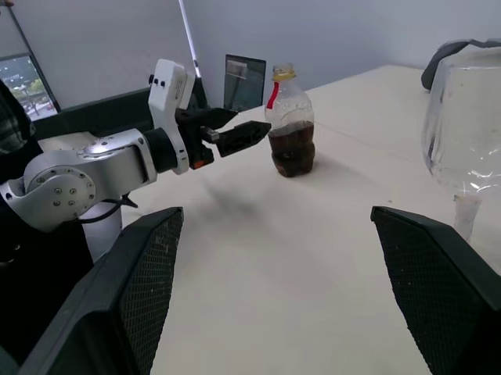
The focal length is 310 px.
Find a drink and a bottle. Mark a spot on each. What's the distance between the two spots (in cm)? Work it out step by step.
Drink: at (293, 148), depth ≈ 40.6 cm
Bottle: at (290, 109), depth ≈ 38.5 cm
Gap in the image plane ≈ 4.6 cm
Depth gap = 40.6 − 38.5 = 2.1 cm
Straight-line distance = √(gap in the image plane² + depth gap²) = √(4.6² + 2.1²) = 5.1 cm
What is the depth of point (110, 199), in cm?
31.5
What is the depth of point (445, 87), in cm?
17.2
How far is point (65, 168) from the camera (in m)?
0.266
